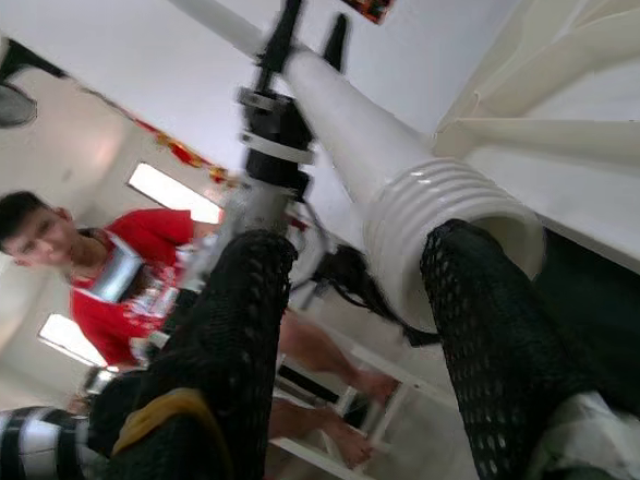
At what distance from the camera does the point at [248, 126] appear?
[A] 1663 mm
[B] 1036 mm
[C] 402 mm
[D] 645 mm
[C]
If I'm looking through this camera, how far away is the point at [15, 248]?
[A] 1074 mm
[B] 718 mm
[A]
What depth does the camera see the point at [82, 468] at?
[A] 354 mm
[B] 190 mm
[A]
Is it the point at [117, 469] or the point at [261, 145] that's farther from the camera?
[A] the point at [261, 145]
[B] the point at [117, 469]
[A]
